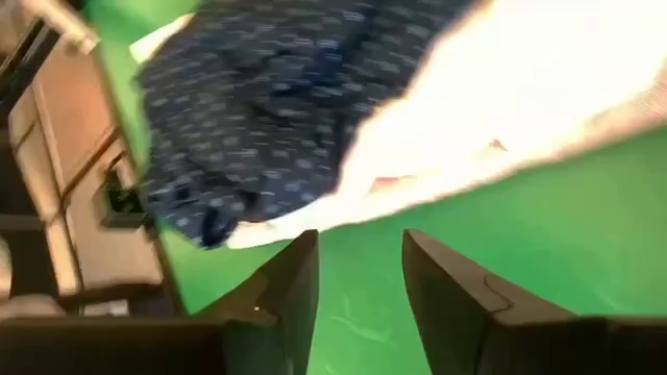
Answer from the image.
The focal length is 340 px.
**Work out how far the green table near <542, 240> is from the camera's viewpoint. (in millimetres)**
215

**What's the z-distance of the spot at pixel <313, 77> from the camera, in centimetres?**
22.9

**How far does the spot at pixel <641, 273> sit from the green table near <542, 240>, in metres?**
0.050

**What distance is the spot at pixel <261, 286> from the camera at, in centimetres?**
6.5

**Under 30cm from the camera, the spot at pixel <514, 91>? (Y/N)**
Y

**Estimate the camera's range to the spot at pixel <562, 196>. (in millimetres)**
213

